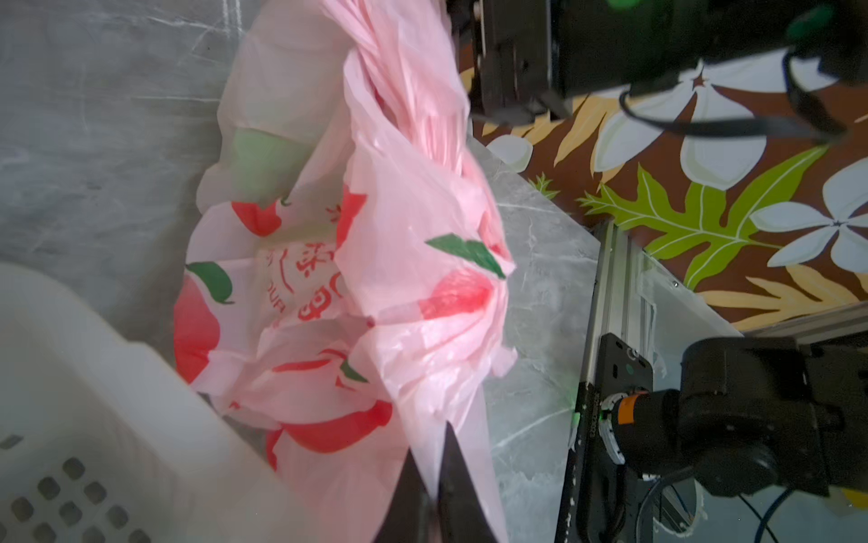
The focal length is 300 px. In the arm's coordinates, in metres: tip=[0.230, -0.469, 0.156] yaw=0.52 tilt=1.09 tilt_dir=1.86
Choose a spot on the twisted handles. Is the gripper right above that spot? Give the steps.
Twisted handles: pixel (417, 109)
Going straight down, the gripper lands at: (345, 460)
Offset right in the image: about -0.021 m (measured in the arm's xy plane; from this camera angle, the point appears right of the landing spot)
Offset up in the image: about 0.105 m
Image right, in the arm's axes = (cos(yaw), sin(yaw)) = (cos(0.52), sin(0.52)) = (0.868, 0.497)
Image up, in the arm's axes = (-sin(yaw), cos(yaw)) = (-0.497, 0.868)
Move = offset right * image right + offset up * image up = -0.021 * (0.868, 0.497) + 0.105 * (-0.497, 0.868) = (-0.070, 0.081) m
Target = tip + move = (0.230, -0.469) + (-0.070, 0.081) = (0.160, -0.388) m
Length of the move = sqrt((-0.070)^2 + 0.081^2) = 0.107 m
Lined up (within 0.02 m)? 0.107 >= 0.02, so no
